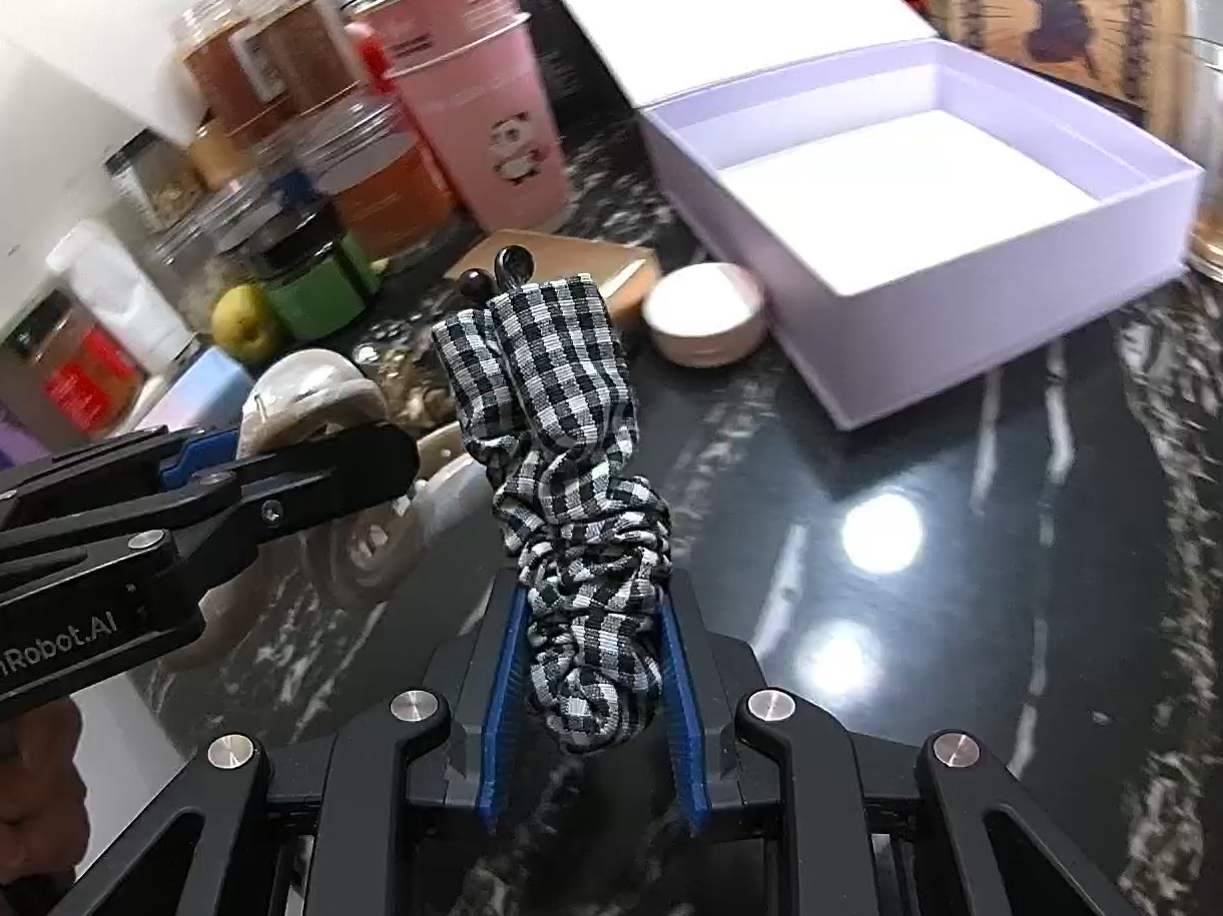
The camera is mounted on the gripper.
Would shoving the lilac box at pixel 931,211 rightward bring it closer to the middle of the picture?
no

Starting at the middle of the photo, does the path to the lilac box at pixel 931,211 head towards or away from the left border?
away from

